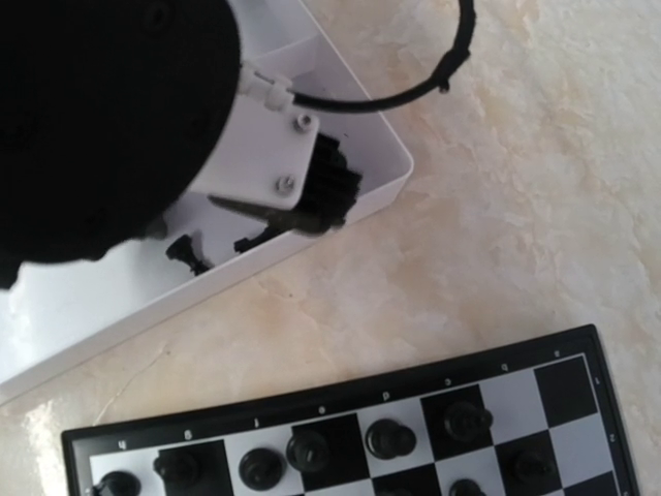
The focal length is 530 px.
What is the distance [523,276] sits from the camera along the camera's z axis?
0.292 m

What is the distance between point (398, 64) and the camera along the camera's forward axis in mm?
331

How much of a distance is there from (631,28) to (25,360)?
0.482 meters

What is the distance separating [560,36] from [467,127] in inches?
4.87

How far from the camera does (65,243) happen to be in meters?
0.088

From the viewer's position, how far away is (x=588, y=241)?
0.996 ft

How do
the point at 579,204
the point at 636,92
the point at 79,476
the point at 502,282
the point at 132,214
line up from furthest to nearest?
the point at 636,92
the point at 579,204
the point at 502,282
the point at 79,476
the point at 132,214

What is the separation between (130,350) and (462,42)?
0.212 meters

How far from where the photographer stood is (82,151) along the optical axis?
0.079 metres

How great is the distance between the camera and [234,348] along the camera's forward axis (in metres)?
0.264

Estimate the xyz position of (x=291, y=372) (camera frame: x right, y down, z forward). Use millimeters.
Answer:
(-17, 63, 262)

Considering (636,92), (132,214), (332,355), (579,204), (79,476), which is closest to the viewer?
(132,214)

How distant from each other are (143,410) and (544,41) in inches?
14.06

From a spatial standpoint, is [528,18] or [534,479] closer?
[534,479]

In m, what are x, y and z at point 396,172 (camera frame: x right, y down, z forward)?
(0.039, -0.042, 0.289)

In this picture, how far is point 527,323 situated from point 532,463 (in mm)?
78

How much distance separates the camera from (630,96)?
346mm

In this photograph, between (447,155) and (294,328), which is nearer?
(294,328)

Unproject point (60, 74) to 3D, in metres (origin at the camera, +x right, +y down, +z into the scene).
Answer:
(-0.037, -0.024, 0.067)

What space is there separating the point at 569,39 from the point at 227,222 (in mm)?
284

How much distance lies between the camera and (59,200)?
0.081 m

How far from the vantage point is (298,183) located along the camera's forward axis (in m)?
0.177

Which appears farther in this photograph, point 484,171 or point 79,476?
point 484,171
